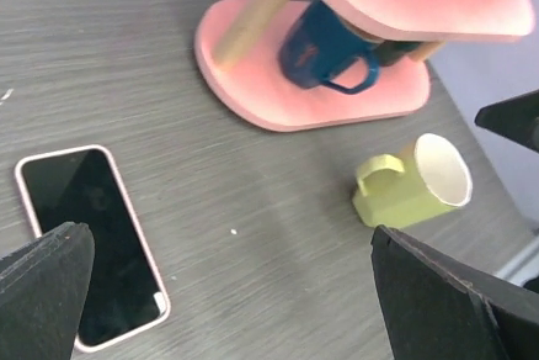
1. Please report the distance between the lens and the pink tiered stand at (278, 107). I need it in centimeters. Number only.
54.0
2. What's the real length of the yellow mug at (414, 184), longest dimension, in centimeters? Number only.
12.7
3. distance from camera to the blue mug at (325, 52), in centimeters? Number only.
50.5
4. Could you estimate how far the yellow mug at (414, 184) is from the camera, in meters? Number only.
0.486
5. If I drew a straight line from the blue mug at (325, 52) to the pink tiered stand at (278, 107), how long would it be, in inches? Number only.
3.1
